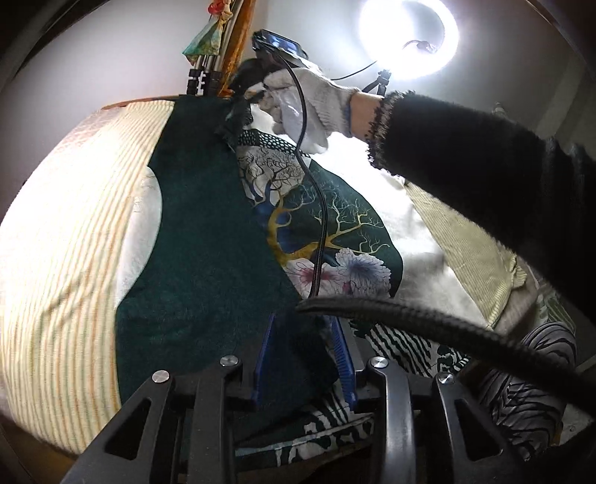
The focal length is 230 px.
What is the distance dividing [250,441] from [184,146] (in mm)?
305

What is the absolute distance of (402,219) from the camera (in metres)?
0.283

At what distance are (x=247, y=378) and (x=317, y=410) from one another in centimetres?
7.7

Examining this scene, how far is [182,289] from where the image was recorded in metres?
0.141

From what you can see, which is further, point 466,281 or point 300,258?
point 466,281

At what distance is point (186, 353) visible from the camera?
11.8 cm

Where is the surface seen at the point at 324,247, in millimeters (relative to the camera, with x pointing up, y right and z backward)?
(8, 22, -204)

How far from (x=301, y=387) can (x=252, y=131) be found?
0.334 meters

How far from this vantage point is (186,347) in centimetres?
12.0

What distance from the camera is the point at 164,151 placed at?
0.224 m

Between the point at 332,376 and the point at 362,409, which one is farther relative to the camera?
the point at 332,376

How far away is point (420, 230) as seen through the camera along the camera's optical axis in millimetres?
279

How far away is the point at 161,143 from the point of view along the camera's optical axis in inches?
9.17

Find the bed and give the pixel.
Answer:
(63, 242)

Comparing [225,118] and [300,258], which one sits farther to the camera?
[225,118]

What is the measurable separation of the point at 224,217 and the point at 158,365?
0.427ft

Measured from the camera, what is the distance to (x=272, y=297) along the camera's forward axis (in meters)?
0.156

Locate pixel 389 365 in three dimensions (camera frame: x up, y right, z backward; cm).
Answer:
(-4.1, 3.3, -7.4)
